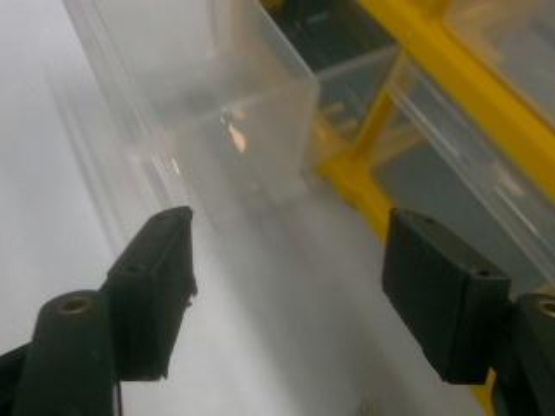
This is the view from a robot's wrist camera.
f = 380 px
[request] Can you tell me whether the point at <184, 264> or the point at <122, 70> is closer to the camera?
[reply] The point at <184, 264>
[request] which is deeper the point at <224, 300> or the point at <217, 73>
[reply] The point at <217, 73>
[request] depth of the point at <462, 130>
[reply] 148 mm
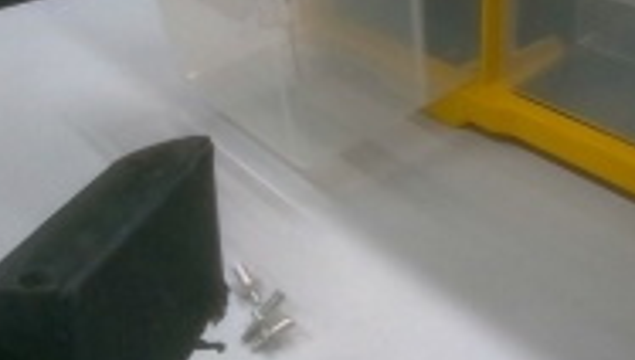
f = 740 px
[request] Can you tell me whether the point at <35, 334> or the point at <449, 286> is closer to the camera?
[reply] The point at <35, 334>
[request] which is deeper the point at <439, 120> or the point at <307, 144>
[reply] The point at <439, 120>
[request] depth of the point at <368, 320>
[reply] 271 mm
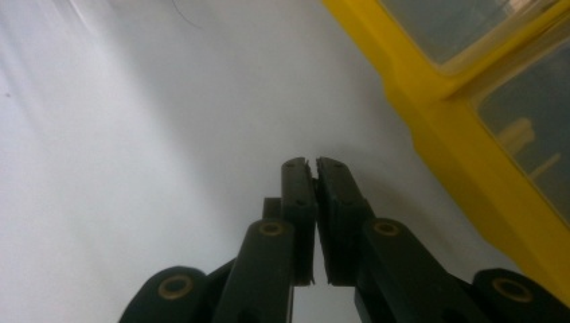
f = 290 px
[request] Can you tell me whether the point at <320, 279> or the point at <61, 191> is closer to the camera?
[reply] The point at <320, 279>
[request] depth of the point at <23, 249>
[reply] 125 mm
